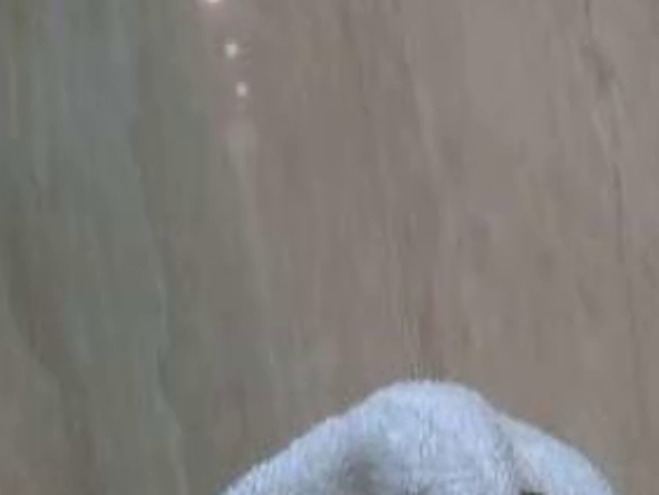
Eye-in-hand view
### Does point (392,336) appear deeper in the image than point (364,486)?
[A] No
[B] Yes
B

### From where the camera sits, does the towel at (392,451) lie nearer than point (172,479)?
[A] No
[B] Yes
B

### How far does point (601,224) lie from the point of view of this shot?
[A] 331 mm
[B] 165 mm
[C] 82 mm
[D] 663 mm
A

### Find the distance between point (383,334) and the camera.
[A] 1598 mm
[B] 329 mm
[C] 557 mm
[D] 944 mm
B

